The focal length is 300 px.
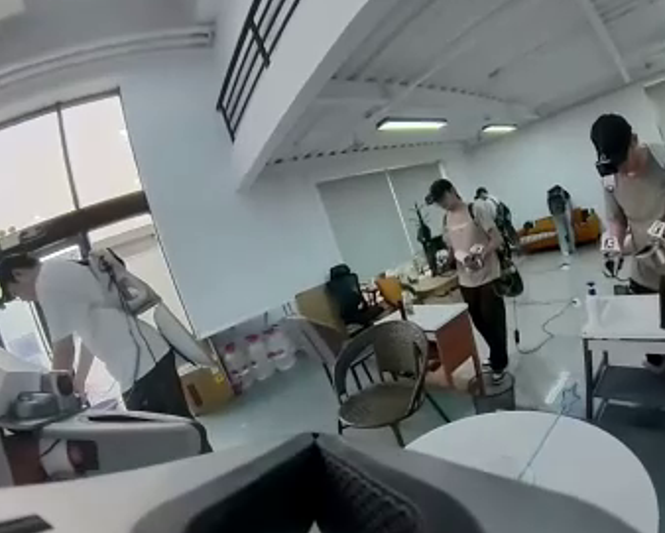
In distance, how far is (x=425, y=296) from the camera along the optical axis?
179.67 inches

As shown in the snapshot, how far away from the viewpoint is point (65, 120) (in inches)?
126.04

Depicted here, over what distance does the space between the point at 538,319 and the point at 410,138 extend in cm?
379.8

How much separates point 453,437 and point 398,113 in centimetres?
411.7

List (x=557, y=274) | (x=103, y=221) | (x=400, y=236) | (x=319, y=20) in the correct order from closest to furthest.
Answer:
(x=319, y=20), (x=103, y=221), (x=557, y=274), (x=400, y=236)

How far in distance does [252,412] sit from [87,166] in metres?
3.987

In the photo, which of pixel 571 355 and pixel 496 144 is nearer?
pixel 571 355

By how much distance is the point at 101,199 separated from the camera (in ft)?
11.253

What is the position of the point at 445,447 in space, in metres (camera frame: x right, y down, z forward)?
(0.254, 0.395, 0.563)

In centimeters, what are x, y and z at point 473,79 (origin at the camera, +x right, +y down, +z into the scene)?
(180.9, -243.0, 333.0)

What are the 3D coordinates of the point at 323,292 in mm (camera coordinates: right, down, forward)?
(-135, 388, 4494)

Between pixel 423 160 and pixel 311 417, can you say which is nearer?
pixel 311 417

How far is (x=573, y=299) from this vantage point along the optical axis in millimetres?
3050

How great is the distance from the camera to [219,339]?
3.278m

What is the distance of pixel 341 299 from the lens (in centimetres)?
442.4

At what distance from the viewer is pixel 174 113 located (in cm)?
378.3

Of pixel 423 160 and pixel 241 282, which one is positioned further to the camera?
pixel 423 160

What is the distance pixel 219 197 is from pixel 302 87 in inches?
92.41

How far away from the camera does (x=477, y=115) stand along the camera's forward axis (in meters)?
4.643

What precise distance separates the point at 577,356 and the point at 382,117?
3.319 meters

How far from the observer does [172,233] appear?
3.657 m

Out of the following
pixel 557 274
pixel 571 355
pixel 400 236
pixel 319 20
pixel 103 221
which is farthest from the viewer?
pixel 400 236

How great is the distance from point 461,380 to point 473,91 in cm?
389.4
